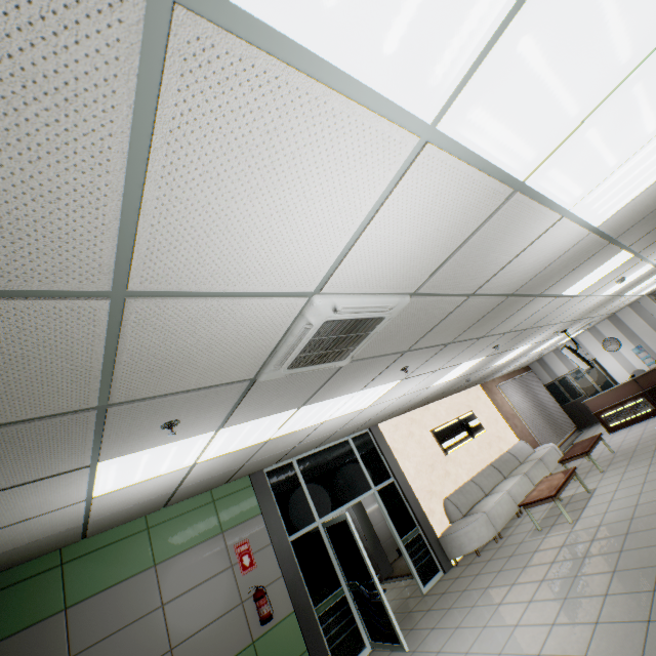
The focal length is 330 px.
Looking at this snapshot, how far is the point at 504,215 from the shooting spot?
2211mm

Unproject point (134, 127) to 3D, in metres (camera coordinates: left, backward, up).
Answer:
(0.52, -0.89, 0.54)

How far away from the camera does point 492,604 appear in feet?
15.9

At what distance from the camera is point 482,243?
2.41 metres

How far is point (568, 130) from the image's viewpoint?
175 cm

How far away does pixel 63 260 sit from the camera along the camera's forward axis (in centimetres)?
109

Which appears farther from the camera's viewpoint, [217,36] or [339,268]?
[339,268]

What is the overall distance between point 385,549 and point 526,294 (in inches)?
358

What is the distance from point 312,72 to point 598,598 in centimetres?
581

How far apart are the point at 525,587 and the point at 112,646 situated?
18.4 feet

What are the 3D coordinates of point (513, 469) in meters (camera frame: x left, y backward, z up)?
(-5.42, -9.62, -4.16)

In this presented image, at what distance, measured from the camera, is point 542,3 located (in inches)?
43.3

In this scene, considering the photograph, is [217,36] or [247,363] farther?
[247,363]

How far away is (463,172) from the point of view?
1645 mm

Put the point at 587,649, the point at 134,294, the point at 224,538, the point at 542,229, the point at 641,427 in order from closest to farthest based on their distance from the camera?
the point at 134,294
the point at 542,229
the point at 587,649
the point at 224,538
the point at 641,427

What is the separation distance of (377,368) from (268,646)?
447 centimetres

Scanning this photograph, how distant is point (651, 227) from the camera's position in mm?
4242

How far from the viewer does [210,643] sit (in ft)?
14.7

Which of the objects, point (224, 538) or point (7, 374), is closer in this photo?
point (7, 374)

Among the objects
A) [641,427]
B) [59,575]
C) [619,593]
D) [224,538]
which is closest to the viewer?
[619,593]

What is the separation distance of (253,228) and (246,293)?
17.1 inches

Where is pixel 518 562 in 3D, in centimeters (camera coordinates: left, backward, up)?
(-329, -568, -406)

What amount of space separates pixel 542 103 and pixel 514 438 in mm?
12102
